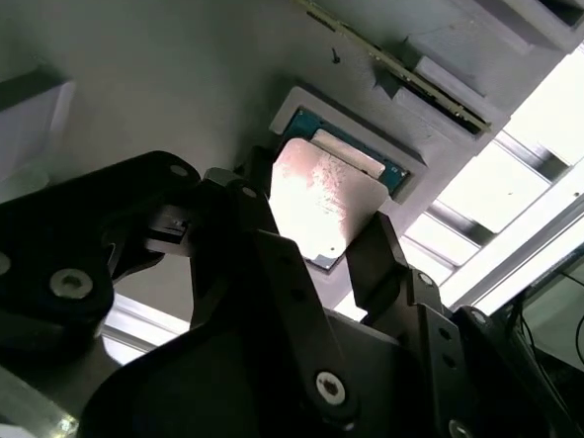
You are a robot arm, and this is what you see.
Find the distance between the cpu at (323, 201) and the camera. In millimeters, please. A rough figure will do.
146 mm
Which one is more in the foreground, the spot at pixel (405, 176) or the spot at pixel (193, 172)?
The spot at pixel (193, 172)
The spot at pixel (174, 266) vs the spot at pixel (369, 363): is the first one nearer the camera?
No
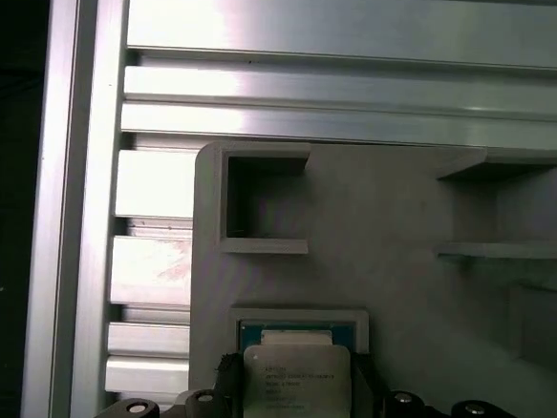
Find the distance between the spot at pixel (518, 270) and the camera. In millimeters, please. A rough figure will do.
168 mm
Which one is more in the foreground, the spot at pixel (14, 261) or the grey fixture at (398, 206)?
The grey fixture at (398, 206)
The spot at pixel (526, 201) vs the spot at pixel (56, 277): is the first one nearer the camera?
Yes
